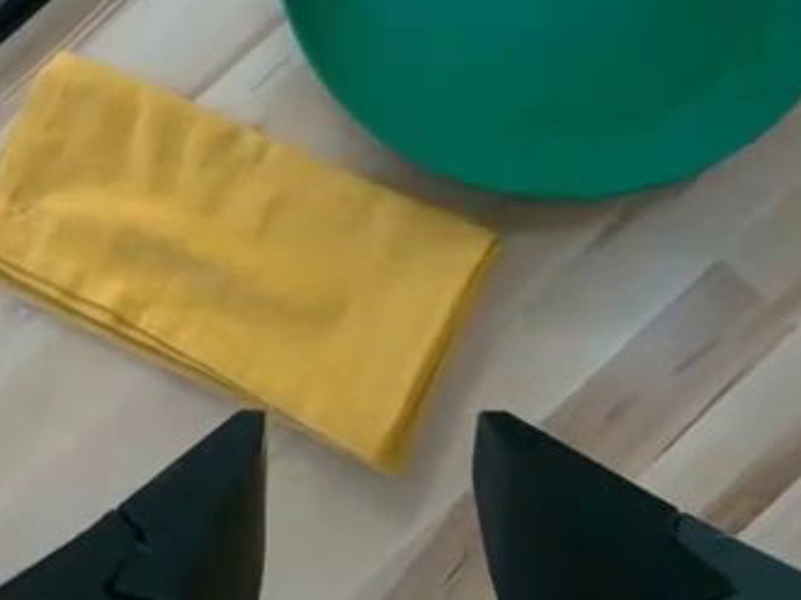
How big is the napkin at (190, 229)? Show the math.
True size ≈ 22.4 cm
Opposite edges: (5, 138), (443, 354)
Size in pixels = √((443 - 5)² + (354 - 138)²) = 488 px
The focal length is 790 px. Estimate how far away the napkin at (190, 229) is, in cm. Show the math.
Distance from the camera = focal length × true size / size in pixels = 790 × 22.4 / 488 = 36.3 cm
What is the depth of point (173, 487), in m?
0.08
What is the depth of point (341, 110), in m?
0.37
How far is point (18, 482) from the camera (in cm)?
35.4
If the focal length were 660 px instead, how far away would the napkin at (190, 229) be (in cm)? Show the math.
Distance from the camera = focal length × true size / size in pixels = 660 × 22.4 / 488 = 30.3 cm
